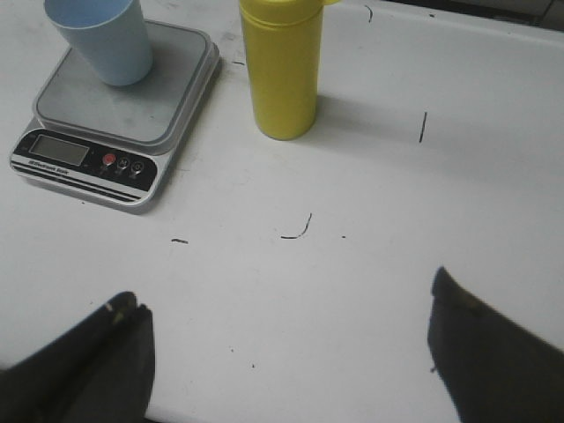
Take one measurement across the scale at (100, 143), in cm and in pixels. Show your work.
True size ≈ 14.7 cm
Edges: (50, 75), (182, 137)
Size in pixels = sqrt((182 - 50)^2 + (137 - 75)^2) = 146 px
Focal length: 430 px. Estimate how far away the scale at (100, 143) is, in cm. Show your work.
Distance from the camera = focal length * true size / size in pixels = 430 * 14.7 / 146 = 43.3 cm
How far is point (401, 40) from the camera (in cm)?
49.0
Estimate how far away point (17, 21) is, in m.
0.52
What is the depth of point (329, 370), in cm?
34.2
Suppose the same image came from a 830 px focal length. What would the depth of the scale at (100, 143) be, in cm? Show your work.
Distance from the camera = focal length * true size / size in pixels = 830 * 14.7 / 146 = 83.6 cm
